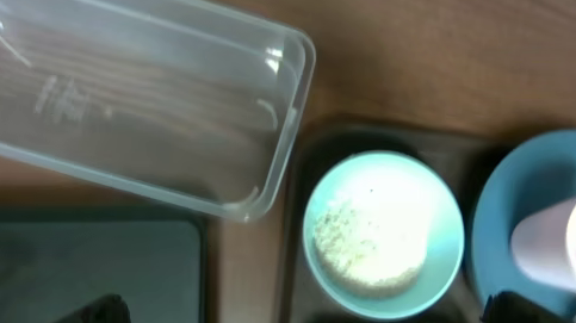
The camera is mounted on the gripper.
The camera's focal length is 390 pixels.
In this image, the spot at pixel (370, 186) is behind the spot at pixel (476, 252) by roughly 1.8 inches.
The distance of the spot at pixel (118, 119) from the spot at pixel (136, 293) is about 5.8 inches.
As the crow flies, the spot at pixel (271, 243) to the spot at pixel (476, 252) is 6.3 inches.
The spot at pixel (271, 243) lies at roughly 12.6 inches from the camera.
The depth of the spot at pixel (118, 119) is 13.4 inches.
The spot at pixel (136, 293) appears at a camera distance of 11.9 inches.
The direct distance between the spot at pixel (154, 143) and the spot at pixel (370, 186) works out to 7.4 inches.
